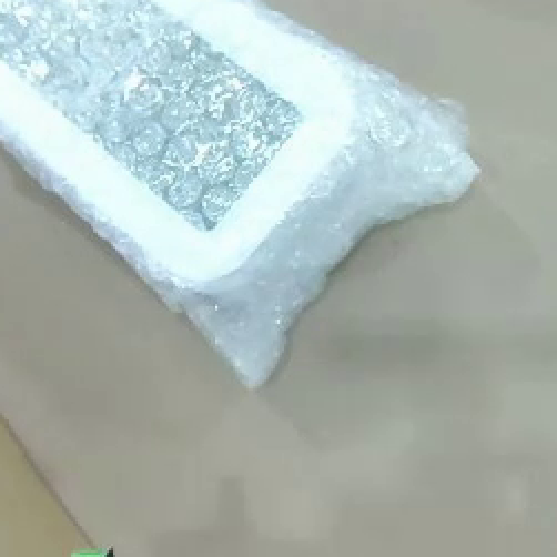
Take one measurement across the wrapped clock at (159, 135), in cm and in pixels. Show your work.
Physical span ~ 7.7 cm
Edges: (82, 219), (274, 13)
Span in the image = sqrt((274 - 82)**2 + (219 - 13)**2) = 282 px
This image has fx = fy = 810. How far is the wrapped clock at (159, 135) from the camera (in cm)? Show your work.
Distance from the camera = focal length * physical span / span in the image = 810 * 7.7 / 282 = 22.1 cm
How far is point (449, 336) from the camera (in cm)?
24.8
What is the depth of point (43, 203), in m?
0.276
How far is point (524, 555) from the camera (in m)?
0.237
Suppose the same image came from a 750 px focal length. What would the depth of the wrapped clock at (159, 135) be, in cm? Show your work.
Distance from the camera = focal length * physical span / span in the image = 750 * 7.7 / 282 = 20.5 cm
